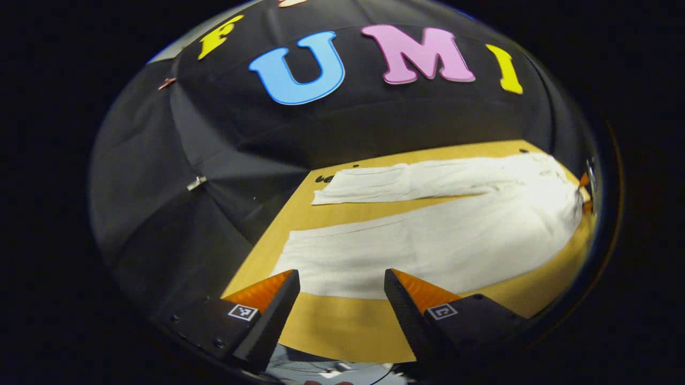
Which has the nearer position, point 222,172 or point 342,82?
point 342,82

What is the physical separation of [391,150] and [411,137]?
0.108 m

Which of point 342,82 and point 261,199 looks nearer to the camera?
point 342,82

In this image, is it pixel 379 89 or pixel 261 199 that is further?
pixel 261 199

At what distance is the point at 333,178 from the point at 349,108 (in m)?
0.305

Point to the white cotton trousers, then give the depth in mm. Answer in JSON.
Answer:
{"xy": [428, 251], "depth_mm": 275}

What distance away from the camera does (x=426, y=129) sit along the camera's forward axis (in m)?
0.531

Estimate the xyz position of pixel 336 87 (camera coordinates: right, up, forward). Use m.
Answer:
(-0.015, 0.396, 0.446)

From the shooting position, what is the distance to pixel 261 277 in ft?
1.063

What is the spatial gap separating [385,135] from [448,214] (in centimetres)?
40.4

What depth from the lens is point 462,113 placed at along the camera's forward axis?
1.436 feet

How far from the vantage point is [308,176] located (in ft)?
2.567

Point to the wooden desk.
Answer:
[342, 326]

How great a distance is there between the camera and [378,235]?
35.7 cm

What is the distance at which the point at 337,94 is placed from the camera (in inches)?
18.46

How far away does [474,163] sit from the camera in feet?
1.456

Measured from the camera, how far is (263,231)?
2.680ft

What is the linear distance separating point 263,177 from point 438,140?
2.600ft

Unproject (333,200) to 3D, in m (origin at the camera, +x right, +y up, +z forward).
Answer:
(-0.025, -0.015, 0.540)
